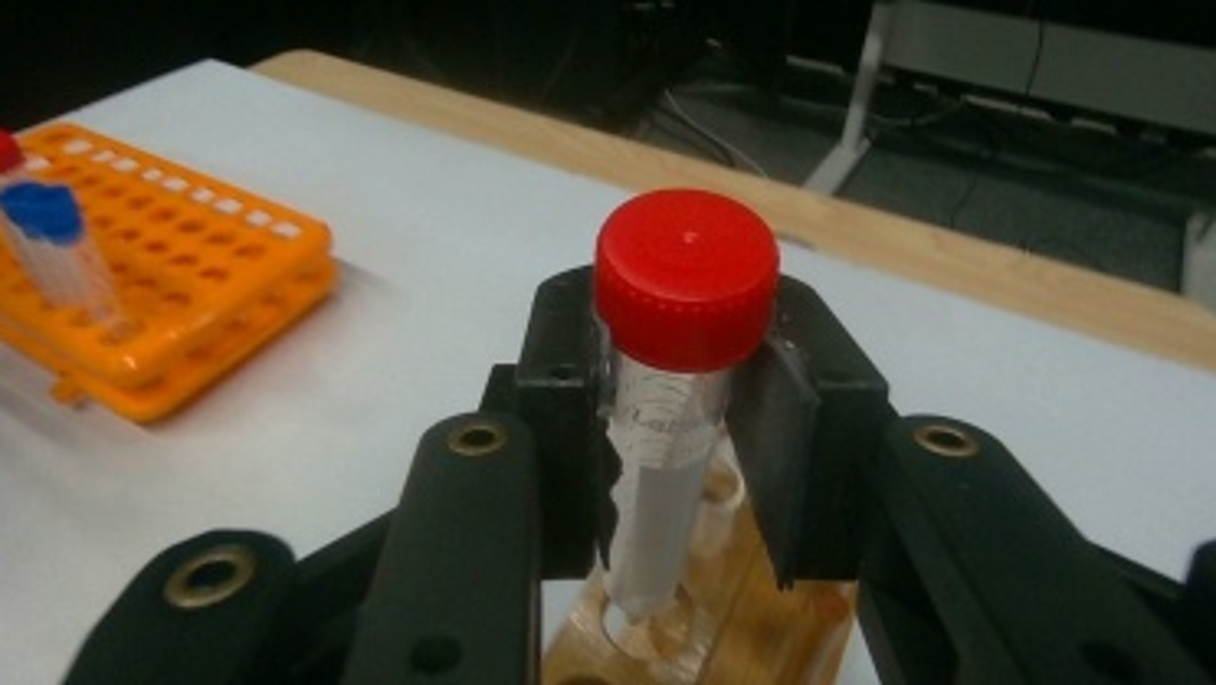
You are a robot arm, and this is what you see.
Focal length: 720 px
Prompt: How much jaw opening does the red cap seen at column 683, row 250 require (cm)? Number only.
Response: 2

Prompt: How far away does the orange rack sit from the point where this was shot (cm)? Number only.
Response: 34

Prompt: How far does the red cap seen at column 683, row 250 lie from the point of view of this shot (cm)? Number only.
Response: 8

